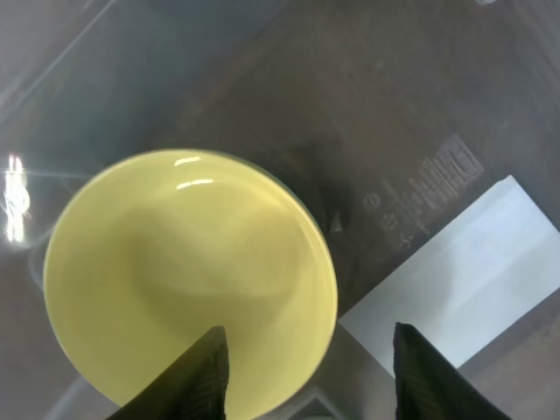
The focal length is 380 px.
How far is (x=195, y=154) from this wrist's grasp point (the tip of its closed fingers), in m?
0.087

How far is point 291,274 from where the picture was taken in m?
0.194

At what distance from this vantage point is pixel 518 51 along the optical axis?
18.7 cm

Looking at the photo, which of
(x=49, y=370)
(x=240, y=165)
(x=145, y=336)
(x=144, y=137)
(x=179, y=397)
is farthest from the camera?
(x=49, y=370)

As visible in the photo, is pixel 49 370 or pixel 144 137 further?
pixel 49 370

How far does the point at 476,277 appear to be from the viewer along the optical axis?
205 millimetres

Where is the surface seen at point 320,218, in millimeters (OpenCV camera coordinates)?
(22, 5, 209)

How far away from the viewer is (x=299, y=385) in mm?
156

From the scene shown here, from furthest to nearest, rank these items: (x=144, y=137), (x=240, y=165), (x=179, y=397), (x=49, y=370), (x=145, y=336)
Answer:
1. (x=49, y=370)
2. (x=144, y=137)
3. (x=145, y=336)
4. (x=240, y=165)
5. (x=179, y=397)

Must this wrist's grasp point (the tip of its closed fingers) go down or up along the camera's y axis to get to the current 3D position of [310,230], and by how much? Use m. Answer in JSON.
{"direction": "up", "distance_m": 0.027}

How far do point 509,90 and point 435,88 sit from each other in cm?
3.9

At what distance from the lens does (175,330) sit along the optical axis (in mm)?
200

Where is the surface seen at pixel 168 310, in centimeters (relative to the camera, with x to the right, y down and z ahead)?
(-5.8, 5.3, 20.1)

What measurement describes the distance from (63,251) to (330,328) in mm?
117

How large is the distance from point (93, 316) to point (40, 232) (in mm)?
78

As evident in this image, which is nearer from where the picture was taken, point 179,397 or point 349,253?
point 179,397

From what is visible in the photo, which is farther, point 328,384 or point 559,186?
point 328,384

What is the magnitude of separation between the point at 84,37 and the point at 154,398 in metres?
0.205

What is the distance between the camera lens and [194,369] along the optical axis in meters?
0.072

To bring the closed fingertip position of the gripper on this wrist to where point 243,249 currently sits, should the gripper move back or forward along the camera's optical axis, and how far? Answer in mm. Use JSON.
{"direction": "forward", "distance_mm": 104}

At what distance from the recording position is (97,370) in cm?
17.0

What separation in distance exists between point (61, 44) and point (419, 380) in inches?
9.10

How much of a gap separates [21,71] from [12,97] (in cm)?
1.5

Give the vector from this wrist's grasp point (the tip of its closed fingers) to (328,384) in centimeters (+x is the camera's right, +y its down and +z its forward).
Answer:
(2.4, 7.0, 12.9)

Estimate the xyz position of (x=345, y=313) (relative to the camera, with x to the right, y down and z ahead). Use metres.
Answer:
(0.038, 0.059, 0.214)

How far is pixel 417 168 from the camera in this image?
201 millimetres

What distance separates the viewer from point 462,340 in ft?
0.692
